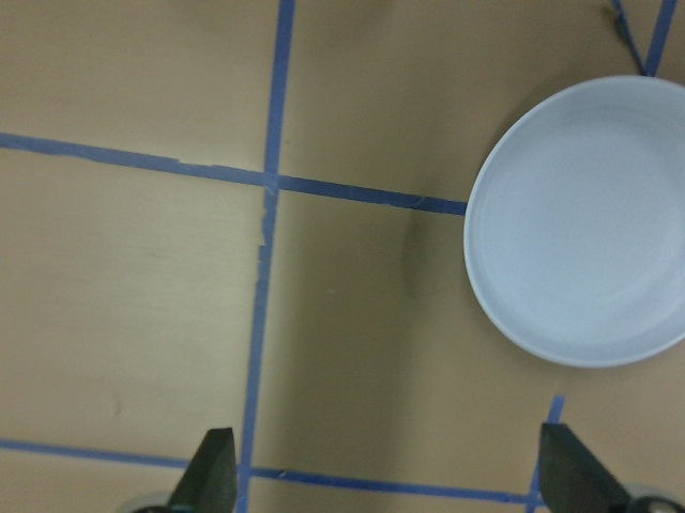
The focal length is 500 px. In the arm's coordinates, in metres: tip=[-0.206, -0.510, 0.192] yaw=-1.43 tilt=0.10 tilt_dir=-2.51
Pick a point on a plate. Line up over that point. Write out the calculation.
Plate: at (574, 229)
Where the gripper would land: (350, 279)
Gap right in the picture ≈ 0.163 m
Gap up in the picture ≈ 0.034 m
Picture right, in the arm's axes = (cos(yaw), sin(yaw)) = (cos(-1.43), sin(-1.43)) = (0.140, -0.990)
Picture up, in the arm's axes = (-sin(yaw), cos(yaw)) = (0.990, 0.140)
Move = gap right × picture right + gap up × picture up = 0.163 × (0.140, -0.990) + 0.034 × (0.990, 0.140) = (0.056, -0.157) m
New position = tip + move = (-0.206, -0.510) + (0.056, -0.157) = (-0.150, -0.667) m
Distance to move = √(0.056² + (-0.157)²) = 0.167 m
Already lined up (within 0.02 m)? 0.167 ≥ 0.02, so no
